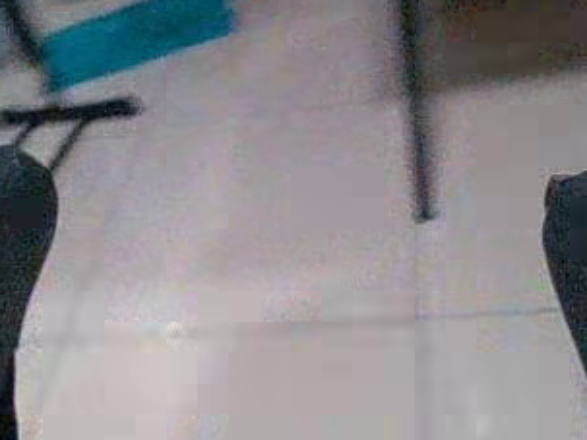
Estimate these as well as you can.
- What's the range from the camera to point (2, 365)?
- Approximately 7.2 cm.
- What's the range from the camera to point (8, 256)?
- Approximately 7.3 cm.
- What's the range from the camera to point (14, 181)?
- Approximately 9.1 cm.
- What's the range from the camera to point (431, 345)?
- Approximately 107.7 cm.
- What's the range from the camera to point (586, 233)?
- Approximately 9.2 cm.
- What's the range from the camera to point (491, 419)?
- Approximately 99.2 cm.
